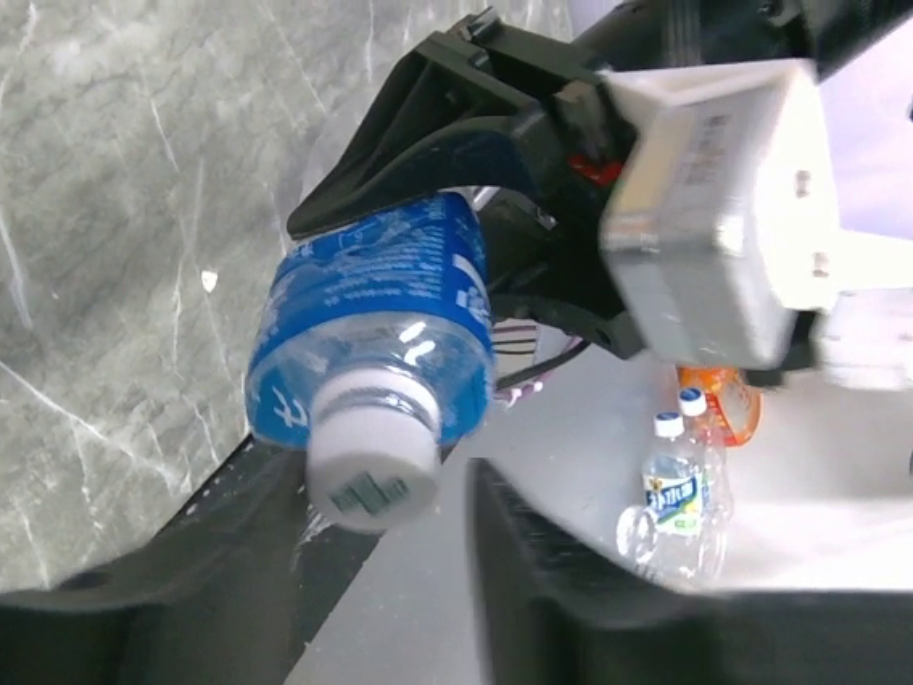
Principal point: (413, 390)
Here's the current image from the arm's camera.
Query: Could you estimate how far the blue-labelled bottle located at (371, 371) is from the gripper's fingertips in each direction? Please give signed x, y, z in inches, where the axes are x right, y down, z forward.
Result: (-0.1, -0.9, -0.2)
